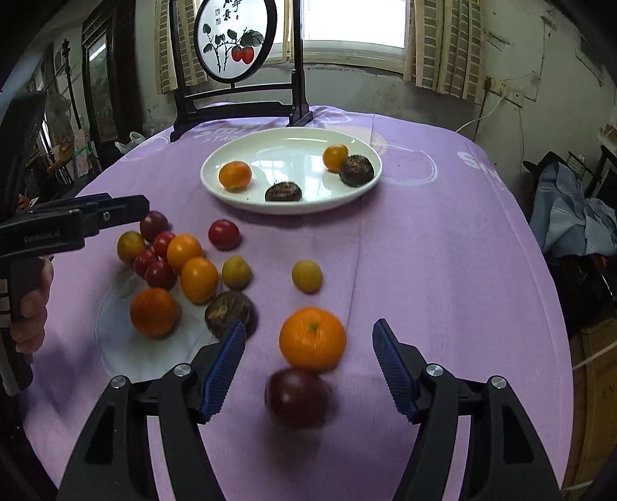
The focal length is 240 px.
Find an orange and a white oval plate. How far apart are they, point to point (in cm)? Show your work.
Orange: at (313, 338), depth ~ 14.1 cm
White oval plate: at (285, 153), depth ~ 37.0 cm
Difference across the image ~ 23.3 cm
Depth difference = 37.0 - 14.1 = 22.9 cm
Distance = sqrt(difference across the image**2 + depth difference**2) = sqrt(23.3**2 + 22.9**2) = 32.7 cm
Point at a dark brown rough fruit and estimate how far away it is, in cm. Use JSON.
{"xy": [356, 173], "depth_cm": 28.8}
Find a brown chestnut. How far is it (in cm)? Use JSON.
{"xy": [296, 397], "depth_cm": 11.7}
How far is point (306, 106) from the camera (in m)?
0.476
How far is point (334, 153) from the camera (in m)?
0.311
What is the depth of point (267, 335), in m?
0.177
